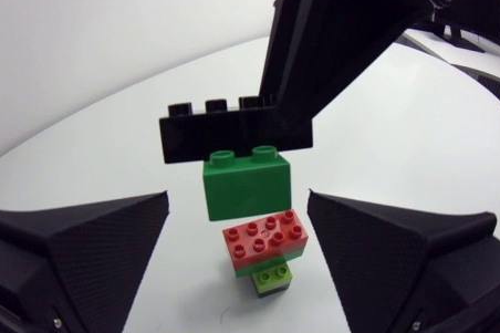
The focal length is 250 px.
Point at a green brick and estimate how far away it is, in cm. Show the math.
Position in the image: (246, 180)
Endpoints: (204, 187), (289, 176)
Size in the image = sqrt((289 - 204)^2 + (187 - 176)^2) = 86 px
True size: about 3.1 cm
Distance = focal length * true size / size in the image = 250 * 3.1 / 86 = 9.0 cm
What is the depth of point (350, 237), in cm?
7.0
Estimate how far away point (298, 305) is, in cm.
19.7
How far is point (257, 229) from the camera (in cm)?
18.9
